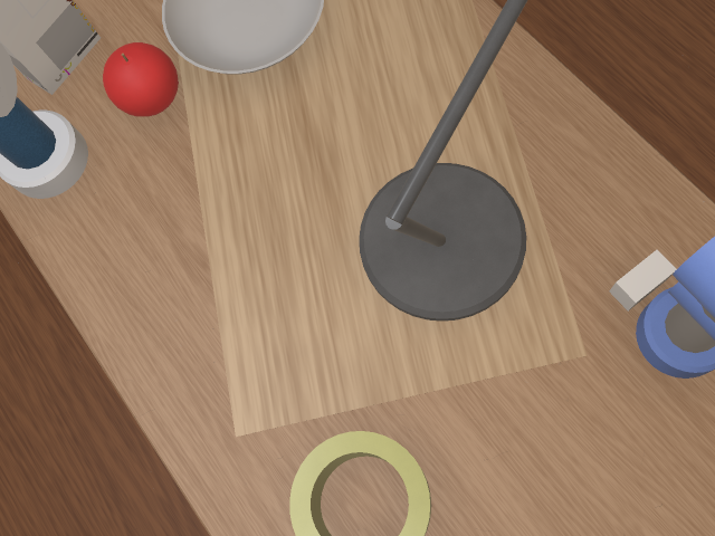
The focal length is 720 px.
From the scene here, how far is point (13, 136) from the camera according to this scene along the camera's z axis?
2.138 ft

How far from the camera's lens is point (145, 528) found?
1.47 m

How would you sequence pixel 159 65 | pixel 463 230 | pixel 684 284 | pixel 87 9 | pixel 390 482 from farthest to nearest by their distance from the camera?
1. pixel 87 9
2. pixel 159 65
3. pixel 463 230
4. pixel 390 482
5. pixel 684 284

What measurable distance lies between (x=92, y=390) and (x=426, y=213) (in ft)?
3.82

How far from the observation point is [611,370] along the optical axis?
2.005ft

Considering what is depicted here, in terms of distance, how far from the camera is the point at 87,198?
72.3 cm

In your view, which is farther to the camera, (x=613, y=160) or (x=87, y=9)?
(x=87, y=9)

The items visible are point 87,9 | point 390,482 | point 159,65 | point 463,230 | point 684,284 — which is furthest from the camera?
point 87,9

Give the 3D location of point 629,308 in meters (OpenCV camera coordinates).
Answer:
(0.232, 0.035, 0.618)

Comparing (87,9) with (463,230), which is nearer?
(463,230)

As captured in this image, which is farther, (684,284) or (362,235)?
(362,235)

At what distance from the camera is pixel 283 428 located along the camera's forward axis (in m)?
0.63

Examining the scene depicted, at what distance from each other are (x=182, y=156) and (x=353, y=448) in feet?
1.13

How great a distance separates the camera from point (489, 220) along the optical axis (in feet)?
2.12

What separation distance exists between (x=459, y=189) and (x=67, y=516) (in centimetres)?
123.5

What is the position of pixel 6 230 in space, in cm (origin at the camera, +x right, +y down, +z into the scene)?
(-83.8, -8.9, 172.6)

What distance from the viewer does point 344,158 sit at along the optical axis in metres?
0.70

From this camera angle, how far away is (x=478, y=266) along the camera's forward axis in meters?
0.63

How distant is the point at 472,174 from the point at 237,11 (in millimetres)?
316

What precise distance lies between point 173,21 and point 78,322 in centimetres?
32.0

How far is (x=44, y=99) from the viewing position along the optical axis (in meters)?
0.77

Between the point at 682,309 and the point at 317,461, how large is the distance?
0.987 feet

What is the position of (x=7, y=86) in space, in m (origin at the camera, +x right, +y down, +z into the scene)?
(-0.296, -0.153, 0.611)
